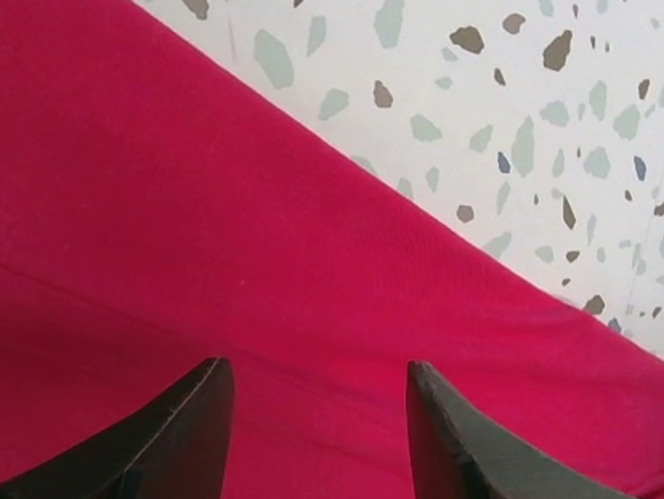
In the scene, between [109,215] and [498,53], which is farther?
[498,53]

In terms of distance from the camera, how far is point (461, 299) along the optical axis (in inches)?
10.61

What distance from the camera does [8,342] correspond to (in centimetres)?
18.0

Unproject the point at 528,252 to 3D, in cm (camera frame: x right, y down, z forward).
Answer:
(9.5, 0.2, 29.9)

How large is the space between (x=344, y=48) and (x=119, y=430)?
175 mm

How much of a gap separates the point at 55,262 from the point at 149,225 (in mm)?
30

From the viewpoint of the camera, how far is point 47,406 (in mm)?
188

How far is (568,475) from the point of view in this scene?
0.08 meters

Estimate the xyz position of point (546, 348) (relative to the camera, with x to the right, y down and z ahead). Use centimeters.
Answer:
(10.4, 4.8, 29.9)

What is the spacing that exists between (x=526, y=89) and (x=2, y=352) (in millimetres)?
237

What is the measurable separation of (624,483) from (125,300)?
0.29 m

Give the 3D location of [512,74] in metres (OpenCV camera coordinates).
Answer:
(0.082, -0.079, 0.281)

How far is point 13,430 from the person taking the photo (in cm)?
18.4

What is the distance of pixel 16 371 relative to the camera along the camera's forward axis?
0.598 ft

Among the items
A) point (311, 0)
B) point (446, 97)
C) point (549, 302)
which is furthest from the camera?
point (549, 302)

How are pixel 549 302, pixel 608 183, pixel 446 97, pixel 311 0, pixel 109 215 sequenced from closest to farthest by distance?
pixel 109 215 < pixel 311 0 < pixel 446 97 < pixel 549 302 < pixel 608 183

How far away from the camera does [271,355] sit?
22.5 cm

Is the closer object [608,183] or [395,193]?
[395,193]

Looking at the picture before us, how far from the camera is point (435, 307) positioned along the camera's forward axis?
0.861 ft

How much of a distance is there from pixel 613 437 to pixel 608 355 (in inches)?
2.00

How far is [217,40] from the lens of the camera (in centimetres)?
20.8

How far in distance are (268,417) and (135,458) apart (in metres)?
0.14

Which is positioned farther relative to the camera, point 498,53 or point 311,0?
point 498,53
